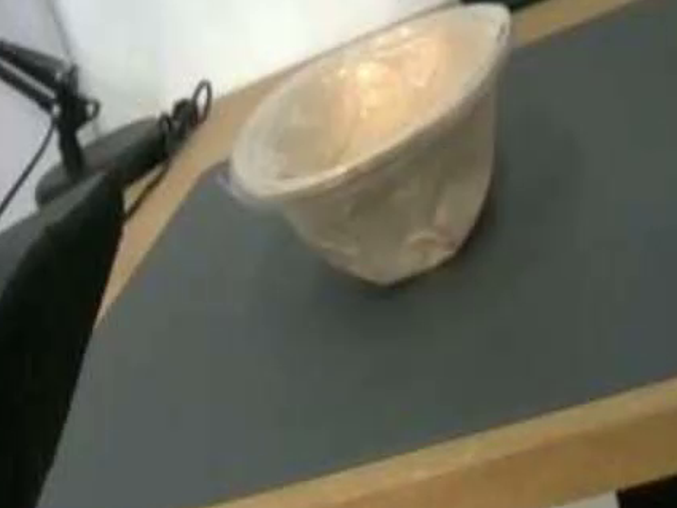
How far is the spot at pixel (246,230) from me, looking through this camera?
Close to 544 millimeters.
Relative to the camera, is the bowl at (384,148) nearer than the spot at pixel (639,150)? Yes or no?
Yes
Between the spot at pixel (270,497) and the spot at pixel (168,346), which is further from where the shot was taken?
The farther one is the spot at pixel (168,346).
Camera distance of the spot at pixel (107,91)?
Looks like 973 millimeters.
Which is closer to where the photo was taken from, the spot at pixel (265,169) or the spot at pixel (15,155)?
The spot at pixel (265,169) is nearer.
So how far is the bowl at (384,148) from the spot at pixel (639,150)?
Approximately 164 millimeters.
